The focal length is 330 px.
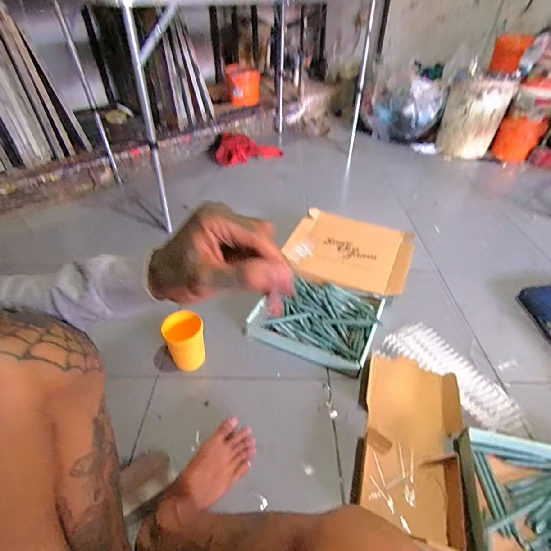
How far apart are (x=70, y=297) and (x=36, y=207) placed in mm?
1231

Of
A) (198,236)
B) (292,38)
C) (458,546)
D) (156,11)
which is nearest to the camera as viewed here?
(198,236)

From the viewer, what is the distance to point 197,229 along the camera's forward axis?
0.259 metres

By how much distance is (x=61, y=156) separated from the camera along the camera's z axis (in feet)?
4.679

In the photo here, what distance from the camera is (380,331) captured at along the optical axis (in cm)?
85.6

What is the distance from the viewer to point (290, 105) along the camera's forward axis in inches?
76.74

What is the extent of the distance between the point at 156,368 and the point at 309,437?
1.232 ft

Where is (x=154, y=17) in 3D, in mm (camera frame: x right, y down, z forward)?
(-325, -693, 876)

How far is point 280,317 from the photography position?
2.816 ft

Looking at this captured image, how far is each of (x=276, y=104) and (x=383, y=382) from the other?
1572mm

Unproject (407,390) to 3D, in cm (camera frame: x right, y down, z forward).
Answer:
(29.9, 26.2, 73.8)

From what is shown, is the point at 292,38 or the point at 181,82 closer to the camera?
the point at 181,82

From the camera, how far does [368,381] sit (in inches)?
28.47

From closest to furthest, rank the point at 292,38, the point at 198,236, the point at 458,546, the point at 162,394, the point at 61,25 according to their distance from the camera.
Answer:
the point at 198,236
the point at 458,546
the point at 162,394
the point at 61,25
the point at 292,38

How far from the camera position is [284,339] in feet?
2.687

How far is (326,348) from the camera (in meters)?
0.793

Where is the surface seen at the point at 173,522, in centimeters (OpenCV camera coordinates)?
(-15.3, 37.0, 49.0)

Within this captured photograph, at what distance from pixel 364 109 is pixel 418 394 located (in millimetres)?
1667

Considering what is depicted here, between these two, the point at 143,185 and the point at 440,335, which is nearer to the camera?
the point at 440,335

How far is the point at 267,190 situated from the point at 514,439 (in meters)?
1.429

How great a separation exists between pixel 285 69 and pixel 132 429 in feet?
7.135

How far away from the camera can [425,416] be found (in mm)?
696

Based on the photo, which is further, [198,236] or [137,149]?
[137,149]
